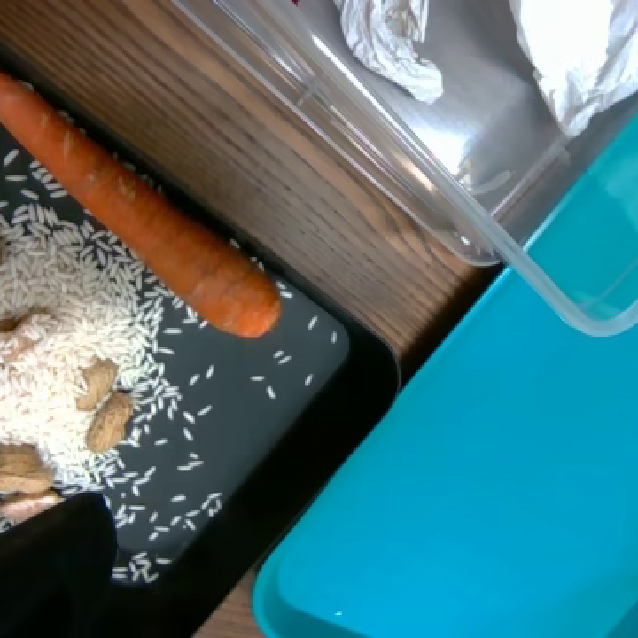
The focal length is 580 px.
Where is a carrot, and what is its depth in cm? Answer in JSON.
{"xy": [188, 256], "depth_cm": 21.1}
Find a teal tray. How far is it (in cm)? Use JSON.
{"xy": [481, 529], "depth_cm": 34.2}
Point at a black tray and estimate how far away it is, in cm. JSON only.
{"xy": [162, 608], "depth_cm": 27.0}
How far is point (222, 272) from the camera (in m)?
0.214
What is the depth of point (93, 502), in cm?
9.1
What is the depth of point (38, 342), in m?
0.217
